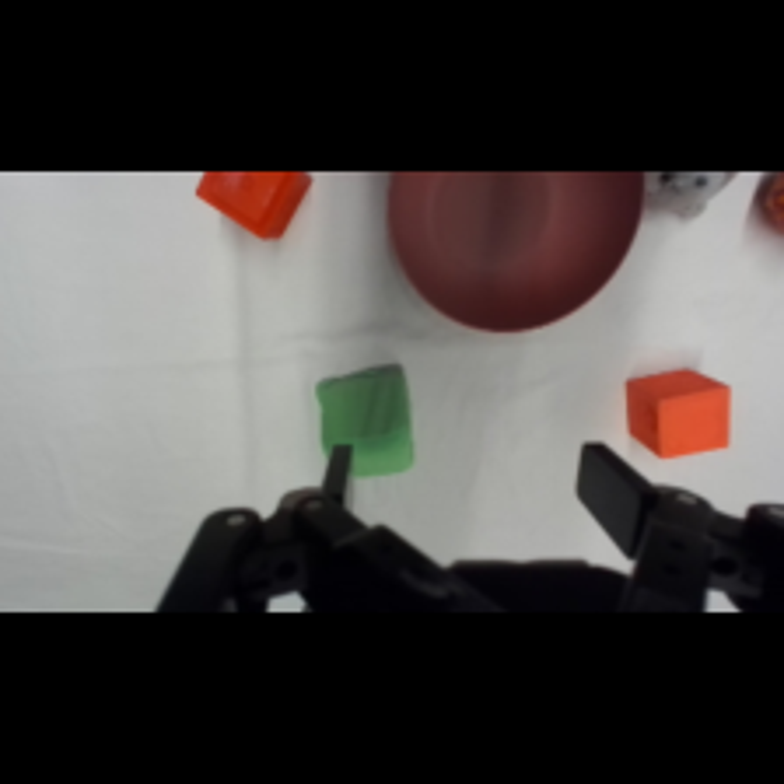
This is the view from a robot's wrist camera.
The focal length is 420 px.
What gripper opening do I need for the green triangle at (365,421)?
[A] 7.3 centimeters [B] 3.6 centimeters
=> A
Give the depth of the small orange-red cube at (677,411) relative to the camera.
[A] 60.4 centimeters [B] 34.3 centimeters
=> B
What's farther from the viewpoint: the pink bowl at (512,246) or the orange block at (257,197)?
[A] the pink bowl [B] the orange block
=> A
